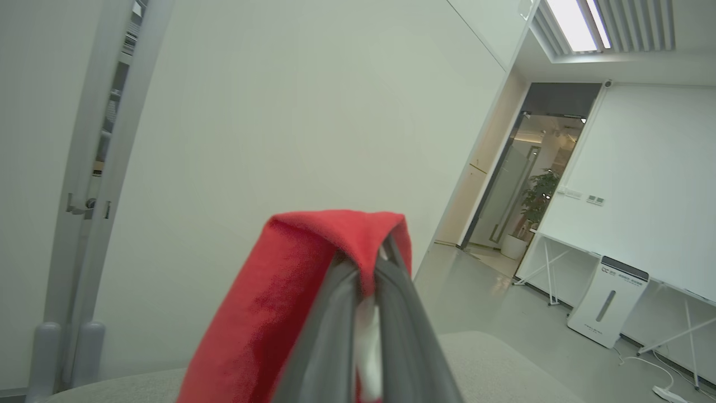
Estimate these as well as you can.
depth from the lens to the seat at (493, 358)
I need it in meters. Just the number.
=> 0.70
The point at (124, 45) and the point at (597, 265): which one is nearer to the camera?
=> point at (124, 45)
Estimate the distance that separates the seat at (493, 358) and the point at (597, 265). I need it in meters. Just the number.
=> 2.38
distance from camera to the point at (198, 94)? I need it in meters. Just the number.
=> 0.51
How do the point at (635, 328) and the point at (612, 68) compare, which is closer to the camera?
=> point at (635, 328)
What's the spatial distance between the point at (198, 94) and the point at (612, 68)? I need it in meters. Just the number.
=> 4.07
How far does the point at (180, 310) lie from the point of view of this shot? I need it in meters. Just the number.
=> 0.63
